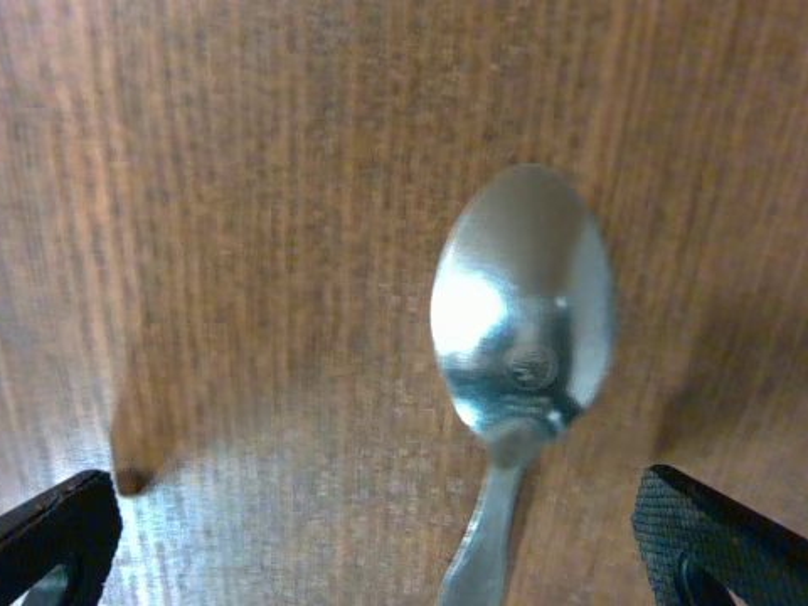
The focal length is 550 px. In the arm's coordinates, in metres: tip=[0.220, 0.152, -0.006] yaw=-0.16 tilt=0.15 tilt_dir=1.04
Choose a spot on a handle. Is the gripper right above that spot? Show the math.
Handle: pixel (470, 563)
Going straight down, the gripper lands at: (373, 472)
Gap right in the image: about 0.020 m
Gap up in the image: about -0.021 m
Image right, in the arm's axes = (cos(yaw), sin(yaw)) = (cos(-0.16), sin(-0.16)) = (0.987, -0.159)
Image up, in the arm's axes = (-sin(yaw), cos(yaw)) = (0.159, 0.987)
Move = gap right * image right + gap up * image up = 0.020 * (0.987, -0.159) + (-0.021) * (0.159, 0.987) = (0.016, -0.024) m
Target = tip + move = (0.220, 0.152) + (0.016, -0.024) = (0.236, 0.128) m
Distance to move = sqrt(0.016^2 + (-0.024)^2) = 0.029 m
Lined up (within 0.02 m)? 0.029 >= 0.02, so no
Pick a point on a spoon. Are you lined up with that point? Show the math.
Spoon: pixel (522, 305)
Going straight down, the gripper lands at: (373, 472)
Gap right in the image: about 0.023 m
Gap up in the image: about 0.035 m
Image right, in the arm's axes = (cos(yaw), sin(yaw)) = (cos(-0.16), sin(-0.16)) = (0.987, -0.159)
Image up, in the arm's axes = (-sin(yaw), cos(yaw)) = (0.159, 0.987)
Move = gap right * image right + gap up * image up = 0.023 * (0.987, -0.159) + 0.035 * (0.159, 0.987) = (0.028, 0.031) m
Target = tip + move = (0.220, 0.152) + (0.028, 0.031) = (0.248, 0.183) m
Distance to move = sqrt(0.028^2 + 0.031^2) = 0.042 m
Lined up (within 0.02 m)? 0.042 >= 0.02, so no
